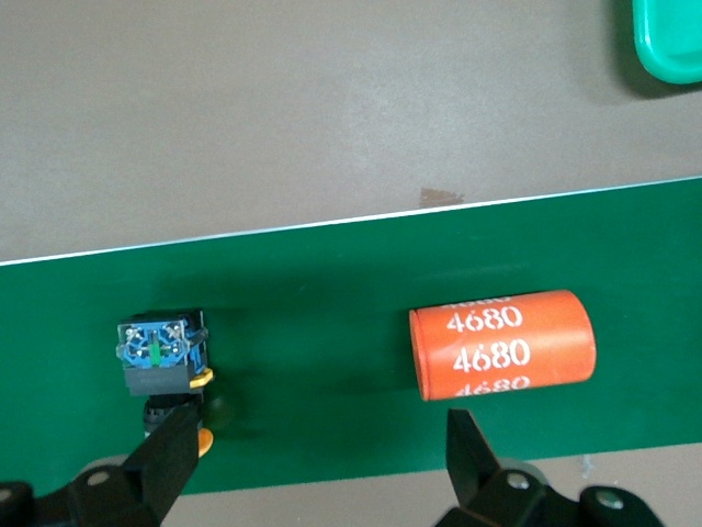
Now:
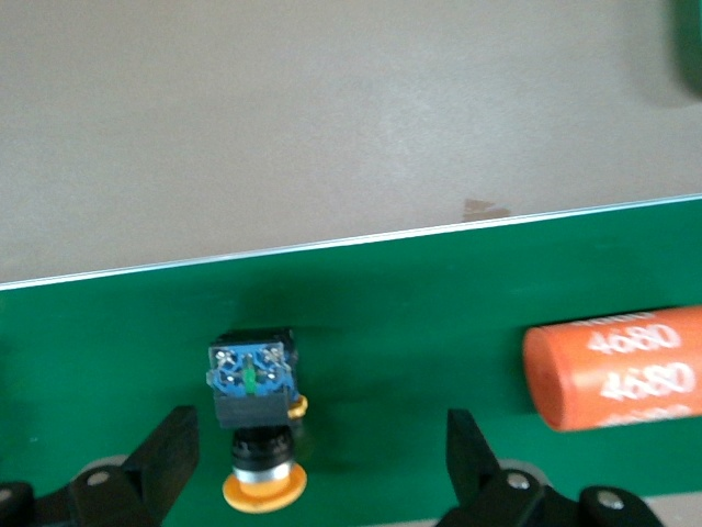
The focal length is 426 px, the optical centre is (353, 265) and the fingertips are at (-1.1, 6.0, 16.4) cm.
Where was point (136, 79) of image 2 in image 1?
[119, 75]
